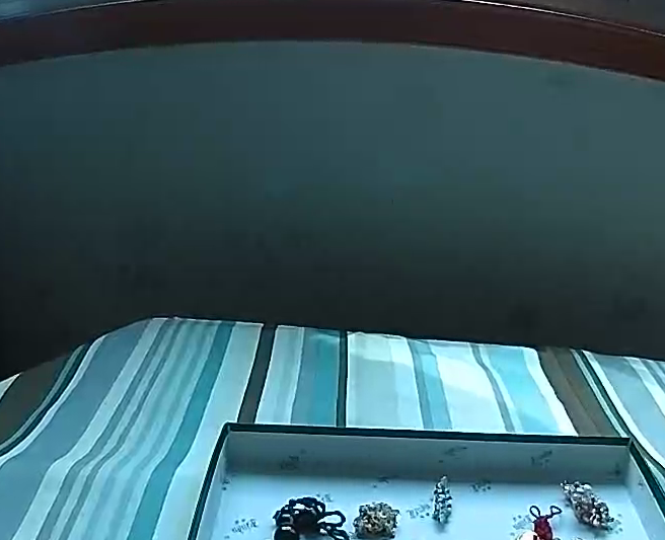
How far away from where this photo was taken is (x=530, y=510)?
411mm

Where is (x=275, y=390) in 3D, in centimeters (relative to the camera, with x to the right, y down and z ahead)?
(-5.6, 11.7, 59.5)

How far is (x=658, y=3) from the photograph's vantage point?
0.871 m

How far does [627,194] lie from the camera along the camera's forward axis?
2.826 feet

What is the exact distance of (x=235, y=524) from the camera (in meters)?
0.402

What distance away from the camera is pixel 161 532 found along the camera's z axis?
0.393m

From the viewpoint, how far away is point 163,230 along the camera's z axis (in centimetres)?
91.3

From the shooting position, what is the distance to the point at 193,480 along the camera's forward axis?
0.449 meters

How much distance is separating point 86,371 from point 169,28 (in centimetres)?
48.3

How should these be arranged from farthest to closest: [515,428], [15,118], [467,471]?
[15,118] > [515,428] > [467,471]

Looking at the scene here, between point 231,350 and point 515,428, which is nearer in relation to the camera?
point 515,428

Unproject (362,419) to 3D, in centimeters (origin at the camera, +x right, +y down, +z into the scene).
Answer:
(2.6, 13.0, 53.0)

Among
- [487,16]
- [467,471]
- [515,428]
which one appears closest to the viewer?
[467,471]

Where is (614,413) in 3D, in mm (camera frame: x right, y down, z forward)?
(291, 137, 579)

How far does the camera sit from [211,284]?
0.941 metres

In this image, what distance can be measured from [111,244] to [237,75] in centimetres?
32.3

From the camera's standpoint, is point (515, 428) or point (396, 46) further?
point (396, 46)

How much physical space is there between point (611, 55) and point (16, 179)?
902mm

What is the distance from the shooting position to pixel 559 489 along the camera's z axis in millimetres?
445

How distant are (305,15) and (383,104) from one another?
0.534 ft

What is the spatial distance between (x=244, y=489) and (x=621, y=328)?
74.1 cm

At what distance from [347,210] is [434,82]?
222 millimetres

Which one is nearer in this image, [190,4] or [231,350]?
[231,350]
